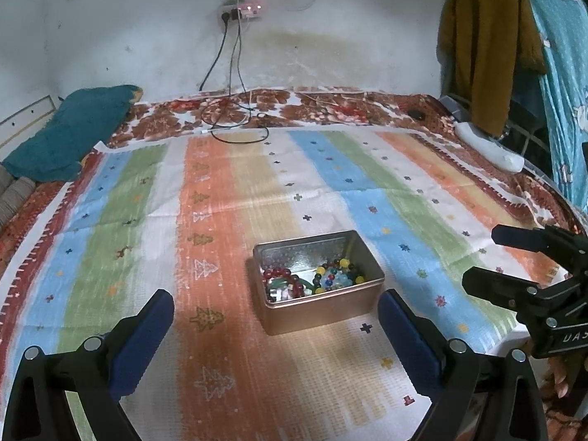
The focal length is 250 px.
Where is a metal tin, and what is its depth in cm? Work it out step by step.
Position in the image: (302, 254)
Endpoints: (309, 236), (326, 324)
Span in the image = sqrt((326 - 309)^2 + (324 - 236)^2) = 90 px
Real span: about 11.3 cm
Distance = focal length * real span / span in the image = 250 * 11.3 / 90 = 31.4 cm
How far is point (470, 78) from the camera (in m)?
0.828
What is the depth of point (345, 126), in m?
0.876
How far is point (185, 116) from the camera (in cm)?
87.1
